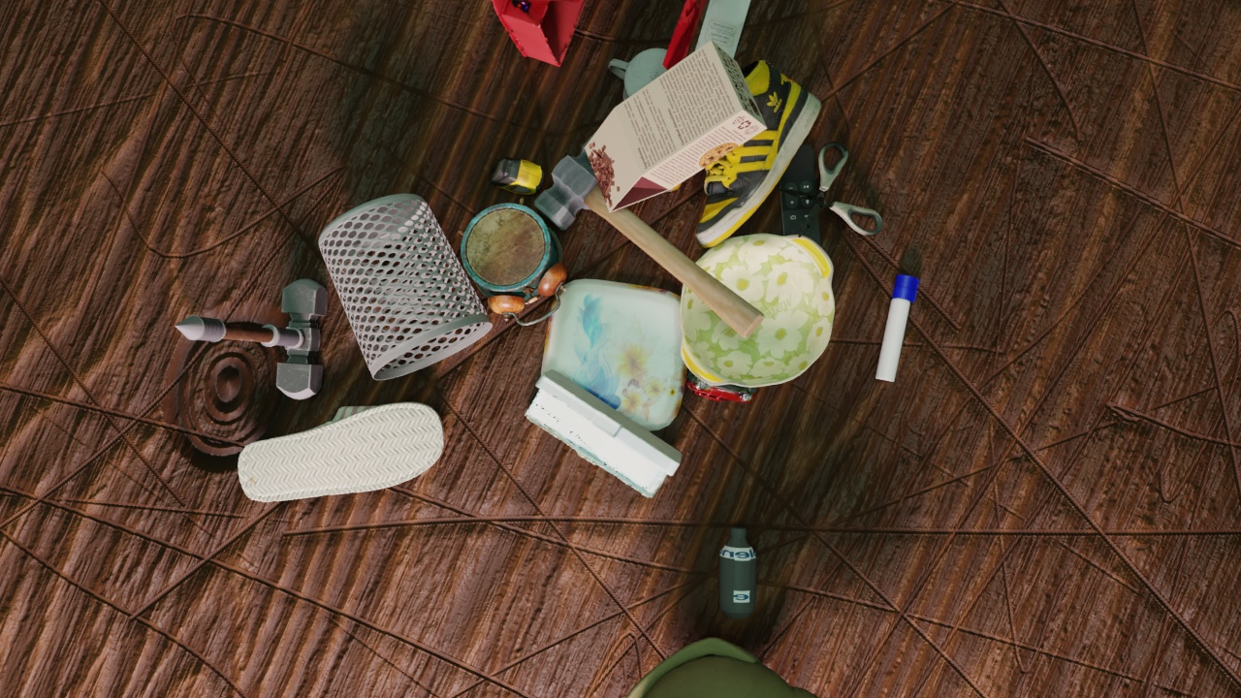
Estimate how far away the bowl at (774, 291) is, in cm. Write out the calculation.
Edges: (680, 310), (835, 310)
True size across the view: about 19.4 cm
Size in pixels = 835 - 680 = 155 px
Focal length: about 890 px
Distance = focal length * true size / size in pixels = 890 * 19.4 / 155 = 111.4 cm
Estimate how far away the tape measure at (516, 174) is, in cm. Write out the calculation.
Edges: (496, 166), (540, 184)
True size across the view: about 6.0 cm
Size in pixels = sqrt((540 - 496)^2 + (184 - 166)^2) = 48 px
Distance = focal length * true size / size in pixels = 890 * 6.0 / 48 = 111.2 cm
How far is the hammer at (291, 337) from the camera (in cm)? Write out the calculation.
Edges: (176, 328), (319, 328)
True size across the view: about 16.3 cm
Size in pixels = 319 - 176 = 143 px
Distance = focal length * true size / size in pixels = 890 * 16.3 / 143 = 101.4 cm
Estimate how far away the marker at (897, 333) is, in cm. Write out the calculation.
Edges: (908, 274), (884, 381)
True size across the view: about 13.8 cm
Size in pixels = sqrt((908 - 884)^2 + (381 - 274)^2) = 110 px
Distance = focal length * true size / size in pixels = 890 * 13.8 / 110 = 111.7 cm
